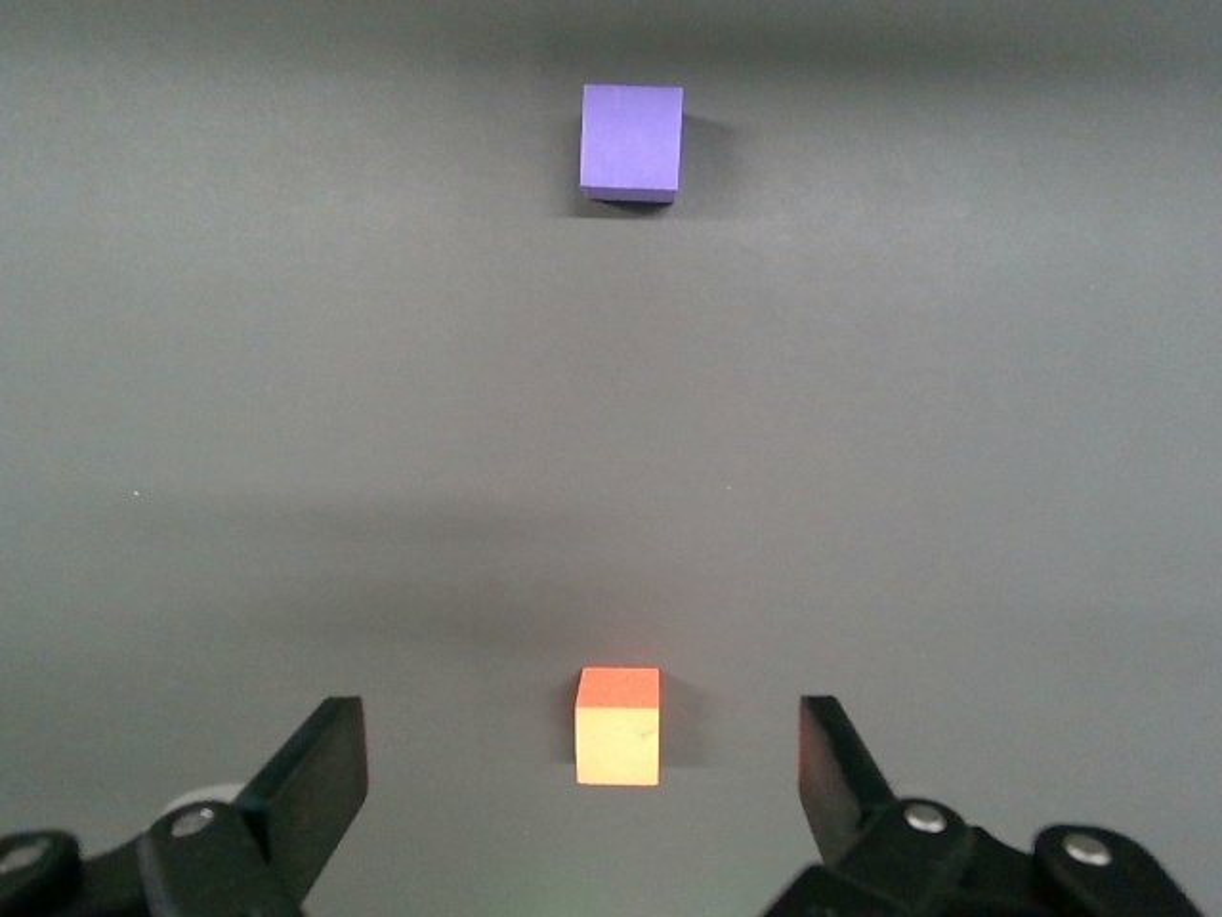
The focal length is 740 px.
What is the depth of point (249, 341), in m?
0.544
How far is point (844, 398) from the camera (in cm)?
52.9
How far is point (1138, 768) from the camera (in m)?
0.573
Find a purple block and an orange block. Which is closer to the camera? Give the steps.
Purple block: at (631, 123), depth ≈ 44.7 cm
Orange block: at (617, 698), depth ≈ 53.9 cm
Compare the depths: 44.7 < 53.9
Closer to the camera: purple block
